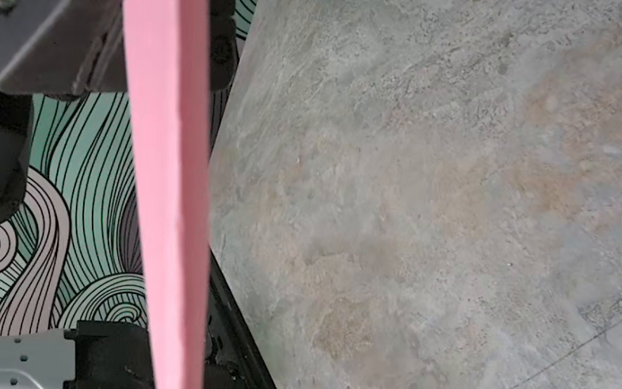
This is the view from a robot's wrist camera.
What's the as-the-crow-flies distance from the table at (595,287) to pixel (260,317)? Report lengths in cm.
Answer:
~27.4 centimetres
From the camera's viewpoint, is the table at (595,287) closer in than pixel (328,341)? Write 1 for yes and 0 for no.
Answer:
1
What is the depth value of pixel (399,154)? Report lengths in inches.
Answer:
~13.5 inches
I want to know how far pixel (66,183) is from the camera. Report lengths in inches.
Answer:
~25.0 inches
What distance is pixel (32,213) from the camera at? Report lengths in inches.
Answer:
~24.8 inches
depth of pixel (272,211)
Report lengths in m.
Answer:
~0.468 metres
